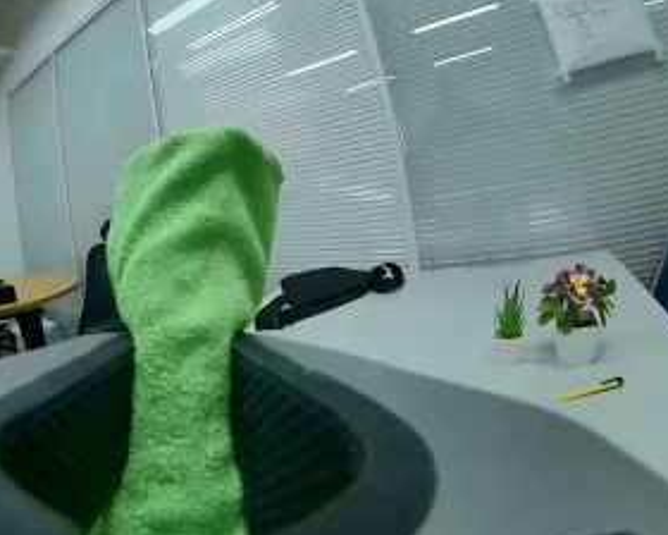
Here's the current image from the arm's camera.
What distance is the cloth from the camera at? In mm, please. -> approx. 100 millimetres
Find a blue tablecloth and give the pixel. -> no blue tablecloth in this image
